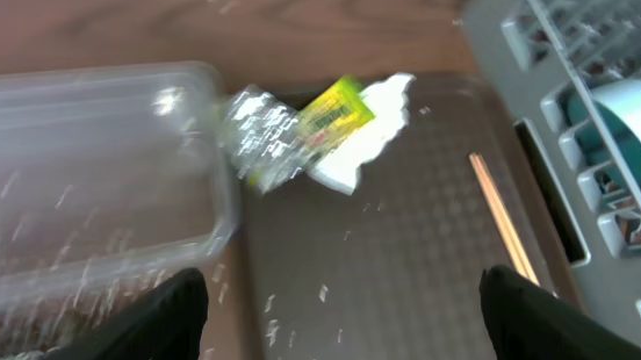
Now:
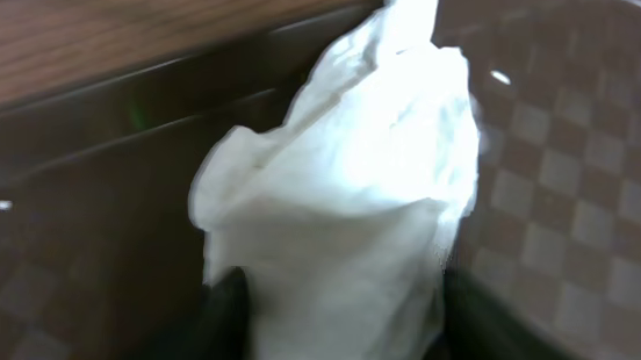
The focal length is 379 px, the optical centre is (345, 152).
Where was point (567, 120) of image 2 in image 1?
[440, 128]
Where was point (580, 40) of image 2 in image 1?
[452, 105]
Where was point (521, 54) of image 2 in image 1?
[432, 106]
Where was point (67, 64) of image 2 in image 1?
[291, 80]
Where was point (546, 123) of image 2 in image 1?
[434, 128]
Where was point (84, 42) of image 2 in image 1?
[296, 74]
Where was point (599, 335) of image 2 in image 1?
[433, 184]
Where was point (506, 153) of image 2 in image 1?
[420, 134]
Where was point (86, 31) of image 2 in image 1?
[296, 70]
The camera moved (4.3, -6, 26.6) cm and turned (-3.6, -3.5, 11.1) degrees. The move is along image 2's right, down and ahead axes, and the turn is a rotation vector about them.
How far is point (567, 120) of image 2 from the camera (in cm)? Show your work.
Match in image 1: (440, 128)
Lens distortion: small
Corrected for the turn = (440, 128) rotated by (3.6, 3.5, -11.1) degrees = (457, 83)
Disparity in x = 457 − 567 = -110 px
Pixels from centre = 457 − 345 = 112 px
Depth = (focal length × move right − pixels from centre × move ahead) ÷ disparity = (379 × 4.3 − 112 × 26.6) ÷ (-110) = (1629.7 − 2979.2) ÷ (-110) = -1349.5 ÷ (-110) = 12.3 cm
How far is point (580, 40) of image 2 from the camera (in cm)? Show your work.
Match in image 1: (452, 105)
Lens distortion: small
Corrected for the turn = (452, 105) rotated by (3.6, 3.5, -11.1) degrees = (465, 57)
Disparity in x = 465 − 580 = -115 px
Pixels from centre = 465 − 345 = 120 px
Depth = (focal length × move right − pixels from centre × move ahead) ÷ disparity = (379 × 4.3 − 120 × 26.6) ÷ (-115) = (1629.7 − 3192) ÷ (-115) = -1562.3 ÷ (-115) = 13.6 cm
